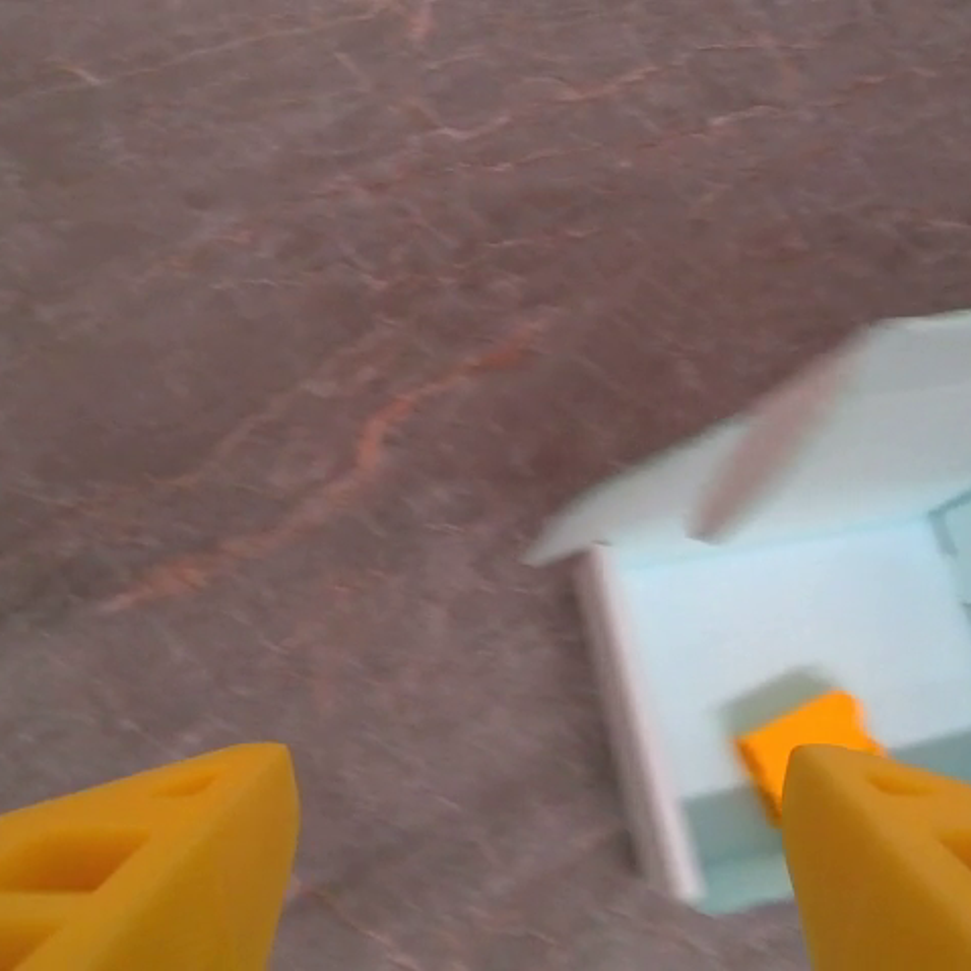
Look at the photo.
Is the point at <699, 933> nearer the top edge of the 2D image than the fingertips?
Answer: No.
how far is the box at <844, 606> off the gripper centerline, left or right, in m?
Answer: Measured sideways from the fingers, the position of the box at <844, 606> is 0.111 m right.
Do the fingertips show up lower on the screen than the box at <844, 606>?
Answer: Yes.
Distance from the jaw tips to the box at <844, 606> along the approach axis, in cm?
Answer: Looking down the gripper's axis, the fingertips are behind the box at <844, 606> by 17.5 cm.
